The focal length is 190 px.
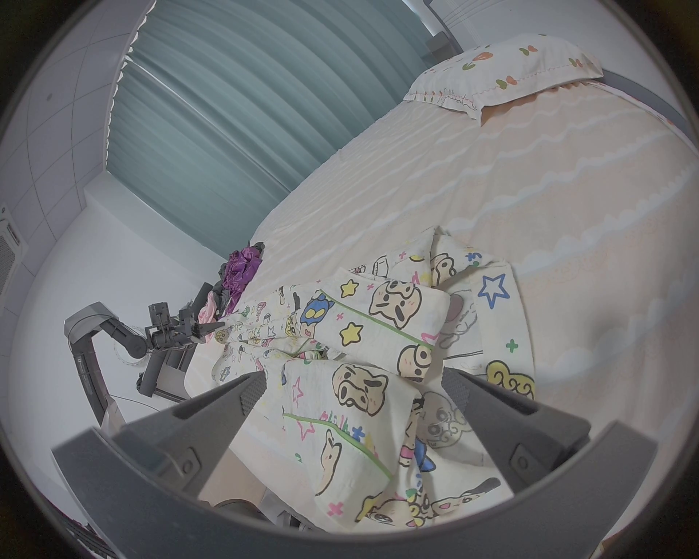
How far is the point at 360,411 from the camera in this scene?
0.102 meters

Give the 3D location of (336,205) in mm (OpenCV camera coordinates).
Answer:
(-32, -191, 460)

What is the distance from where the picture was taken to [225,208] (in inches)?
68.68

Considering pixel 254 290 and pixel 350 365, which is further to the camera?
pixel 254 290

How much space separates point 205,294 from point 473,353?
2.768 meters

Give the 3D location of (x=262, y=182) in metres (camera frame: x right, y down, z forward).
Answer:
(-0.797, -0.902, 1.524)

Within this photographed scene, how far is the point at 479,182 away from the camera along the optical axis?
0.183 metres

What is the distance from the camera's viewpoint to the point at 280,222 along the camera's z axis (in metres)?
0.904

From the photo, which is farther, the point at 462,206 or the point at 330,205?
the point at 330,205

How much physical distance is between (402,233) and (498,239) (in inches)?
4.68

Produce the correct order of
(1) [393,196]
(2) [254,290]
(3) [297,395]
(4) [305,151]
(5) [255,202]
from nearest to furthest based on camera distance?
(3) [297,395]
(1) [393,196]
(2) [254,290]
(4) [305,151]
(5) [255,202]

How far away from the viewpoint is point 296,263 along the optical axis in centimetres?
42.4

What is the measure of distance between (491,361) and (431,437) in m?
0.065

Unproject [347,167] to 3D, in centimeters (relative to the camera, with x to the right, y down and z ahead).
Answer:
(-0.5, -41.0, 62.3)

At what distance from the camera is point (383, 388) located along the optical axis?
119 millimetres

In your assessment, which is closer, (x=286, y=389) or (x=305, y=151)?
(x=286, y=389)

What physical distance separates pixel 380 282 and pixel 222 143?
1.942 metres

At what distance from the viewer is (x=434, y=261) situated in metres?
0.157

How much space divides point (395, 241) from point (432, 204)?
2.72 inches

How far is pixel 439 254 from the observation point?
0.515 ft

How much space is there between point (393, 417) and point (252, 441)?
0.239 metres

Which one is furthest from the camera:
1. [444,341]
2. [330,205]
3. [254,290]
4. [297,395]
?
[254,290]

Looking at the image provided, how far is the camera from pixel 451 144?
0.863 ft
